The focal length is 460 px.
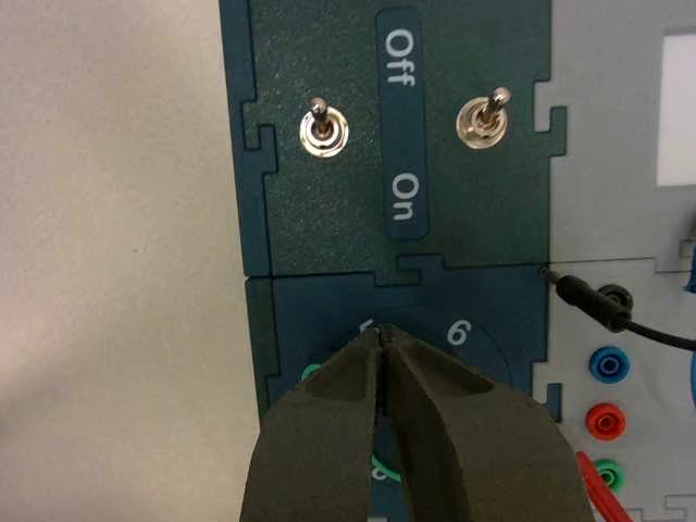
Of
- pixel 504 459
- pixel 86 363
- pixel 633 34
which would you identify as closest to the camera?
pixel 504 459

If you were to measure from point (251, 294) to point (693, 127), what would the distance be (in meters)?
0.16

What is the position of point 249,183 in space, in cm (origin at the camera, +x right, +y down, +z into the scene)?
(-3.4, -2.7, 16.3)

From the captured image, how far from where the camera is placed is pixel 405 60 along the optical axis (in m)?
0.15

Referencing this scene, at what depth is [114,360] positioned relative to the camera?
0.27 metres

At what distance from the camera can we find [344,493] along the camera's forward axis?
6.9 cm

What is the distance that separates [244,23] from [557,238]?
0.426ft

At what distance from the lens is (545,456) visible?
7.1cm

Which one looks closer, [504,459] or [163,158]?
[504,459]

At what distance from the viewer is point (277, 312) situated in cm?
16.9

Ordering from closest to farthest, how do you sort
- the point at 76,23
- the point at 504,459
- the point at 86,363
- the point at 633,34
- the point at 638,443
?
the point at 504,459, the point at 633,34, the point at 638,443, the point at 76,23, the point at 86,363

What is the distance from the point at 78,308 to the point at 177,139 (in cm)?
11.4

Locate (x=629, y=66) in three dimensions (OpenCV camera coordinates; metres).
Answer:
(0.093, -0.064, 0.150)

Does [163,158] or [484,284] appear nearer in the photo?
[484,284]

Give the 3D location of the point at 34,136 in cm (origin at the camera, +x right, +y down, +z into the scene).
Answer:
(-17.0, -6.8, 25.1)

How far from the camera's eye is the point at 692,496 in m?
0.17

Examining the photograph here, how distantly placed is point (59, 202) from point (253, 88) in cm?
16.4

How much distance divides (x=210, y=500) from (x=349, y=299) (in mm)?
196

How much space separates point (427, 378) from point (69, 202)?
0.791 ft

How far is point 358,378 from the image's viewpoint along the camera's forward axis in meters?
0.10

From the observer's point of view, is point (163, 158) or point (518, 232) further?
point (163, 158)

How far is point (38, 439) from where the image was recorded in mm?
284

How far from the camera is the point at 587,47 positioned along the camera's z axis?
5.87 inches
